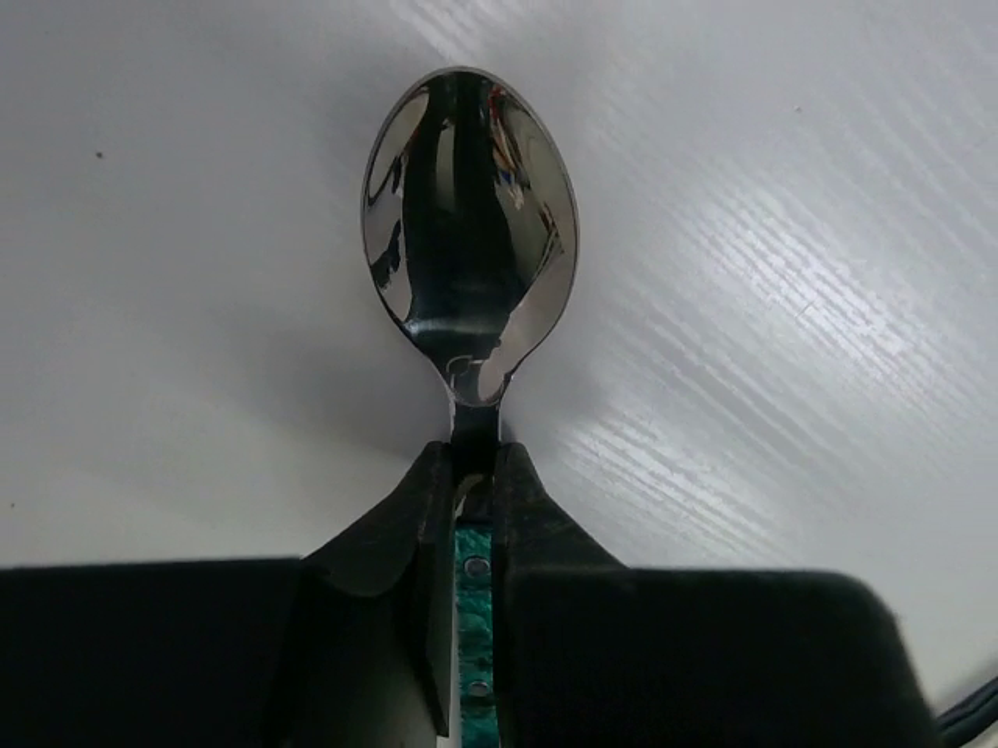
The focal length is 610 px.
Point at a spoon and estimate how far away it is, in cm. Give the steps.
Location: (470, 218)
Edge pixels: (384, 305), (576, 227)
Span in the image = √((576 − 384)² + (305 − 227)²) = 207 px
Physical span ≈ 3.9 cm
Depth = focal length × physical span / span in the image = 610 × 3.9 / 207 = 11.5 cm
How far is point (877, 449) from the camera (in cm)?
14.8
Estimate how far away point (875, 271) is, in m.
0.13
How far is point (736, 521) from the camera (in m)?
0.16
